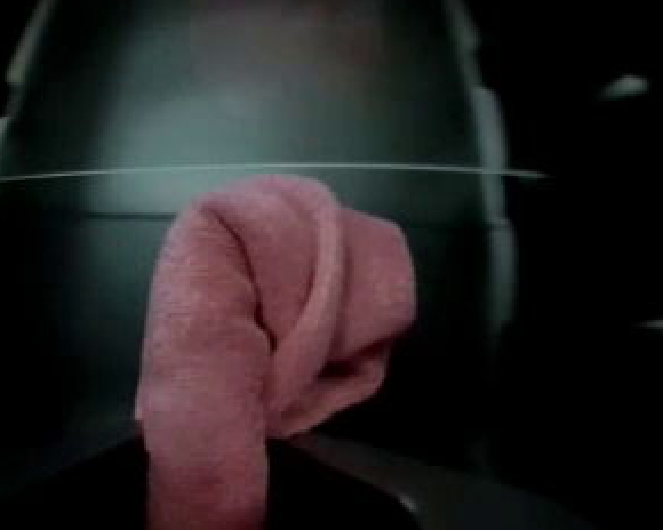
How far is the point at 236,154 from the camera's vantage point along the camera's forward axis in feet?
0.475

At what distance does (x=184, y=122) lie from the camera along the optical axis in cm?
14.4

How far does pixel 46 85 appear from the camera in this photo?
14.0 cm

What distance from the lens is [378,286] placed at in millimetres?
109

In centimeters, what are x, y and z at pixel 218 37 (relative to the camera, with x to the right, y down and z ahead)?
(-5.1, -11.9, 15.2)

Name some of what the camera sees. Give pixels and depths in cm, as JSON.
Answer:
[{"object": "cloth", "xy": [241, 350], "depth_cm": 7.8}, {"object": "fridge", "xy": [254, 74], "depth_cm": 15.1}]

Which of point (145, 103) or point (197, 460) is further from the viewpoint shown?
point (145, 103)

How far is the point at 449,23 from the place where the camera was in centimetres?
16.0

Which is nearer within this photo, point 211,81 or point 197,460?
point 197,460

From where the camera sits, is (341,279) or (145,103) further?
(145,103)

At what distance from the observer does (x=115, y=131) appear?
0.460 ft

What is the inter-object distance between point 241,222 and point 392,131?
0.096 meters

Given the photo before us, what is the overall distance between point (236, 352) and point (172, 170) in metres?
0.103

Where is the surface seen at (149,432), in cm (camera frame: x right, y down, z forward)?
(-4.0, 4.0, 6.8)

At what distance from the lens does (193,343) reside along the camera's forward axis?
73 millimetres

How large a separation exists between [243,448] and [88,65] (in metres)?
0.206

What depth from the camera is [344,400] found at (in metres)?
0.109

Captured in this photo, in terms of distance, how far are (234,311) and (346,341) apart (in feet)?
0.127
